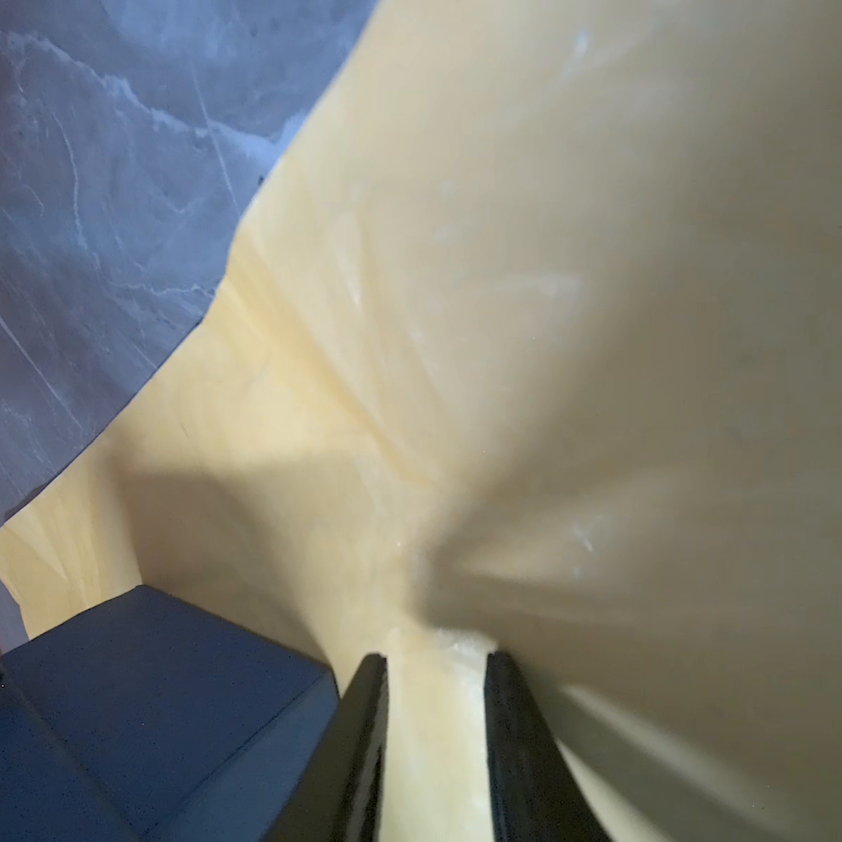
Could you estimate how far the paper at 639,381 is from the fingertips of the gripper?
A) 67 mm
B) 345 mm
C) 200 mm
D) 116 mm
A)
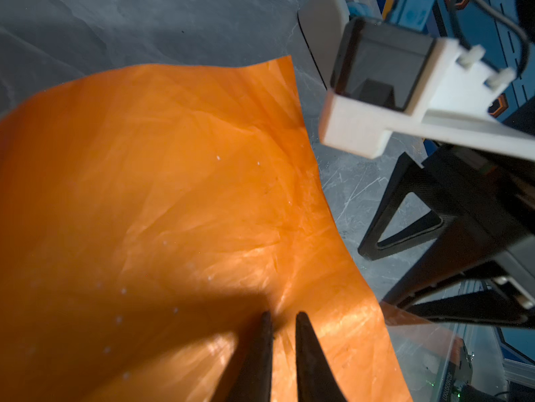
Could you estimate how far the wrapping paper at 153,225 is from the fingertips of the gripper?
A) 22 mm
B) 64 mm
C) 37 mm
B)
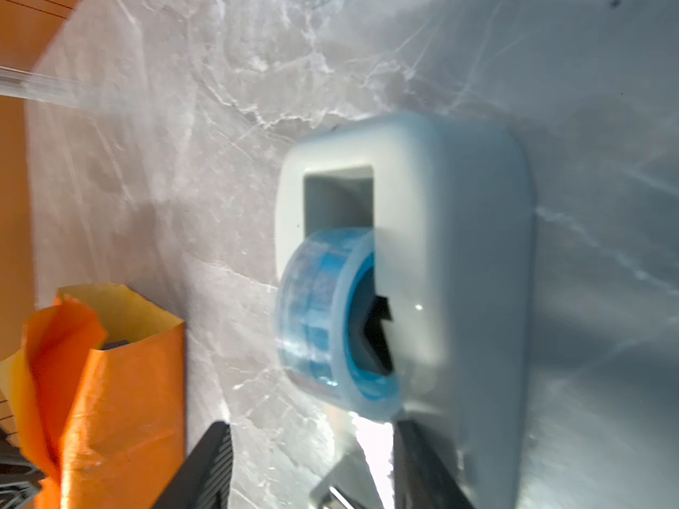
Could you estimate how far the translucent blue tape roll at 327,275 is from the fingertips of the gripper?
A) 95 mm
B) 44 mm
B)
